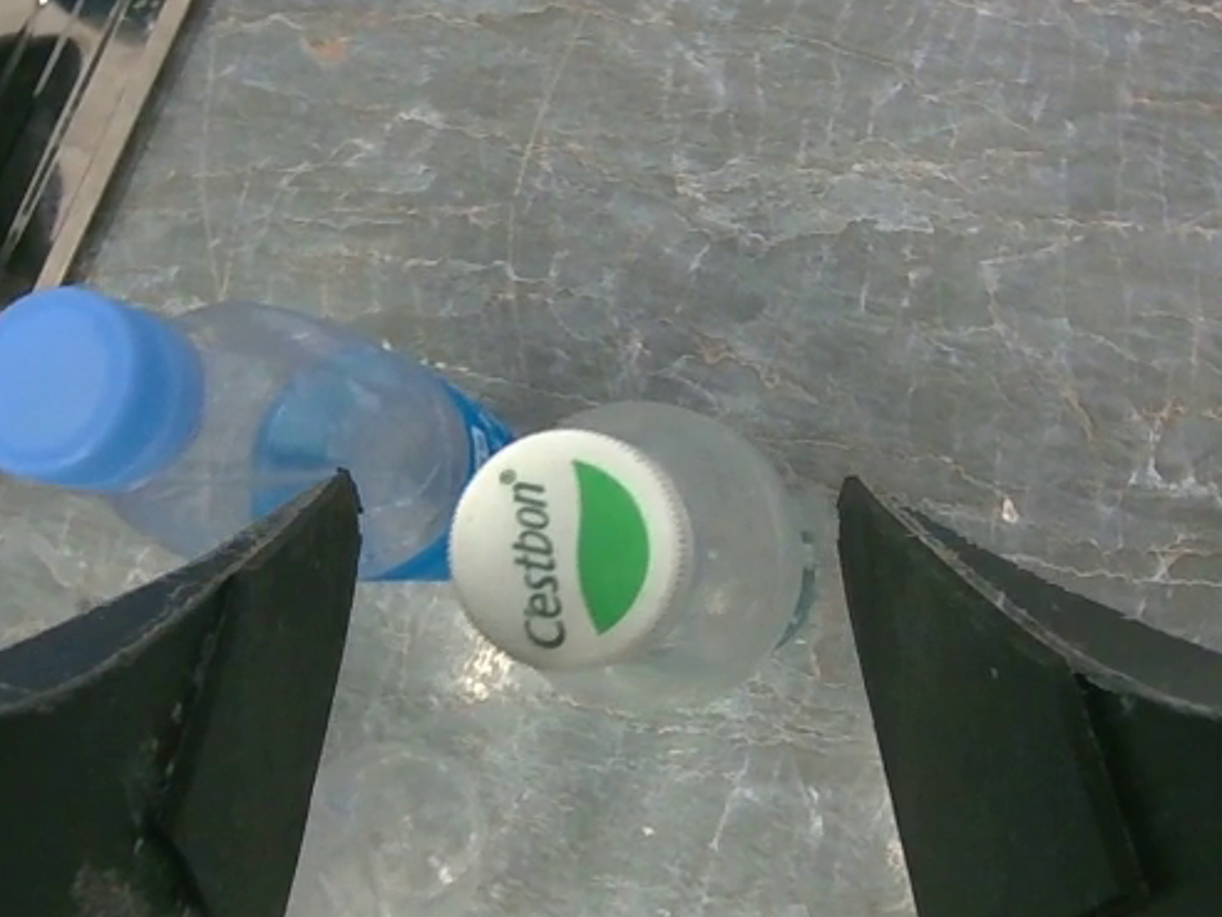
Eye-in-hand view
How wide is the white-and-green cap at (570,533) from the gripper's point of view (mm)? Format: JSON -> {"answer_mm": 31}
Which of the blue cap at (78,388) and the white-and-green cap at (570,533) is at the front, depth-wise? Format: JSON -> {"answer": "white-and-green cap"}
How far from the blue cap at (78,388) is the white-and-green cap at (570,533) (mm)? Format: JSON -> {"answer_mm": 85}
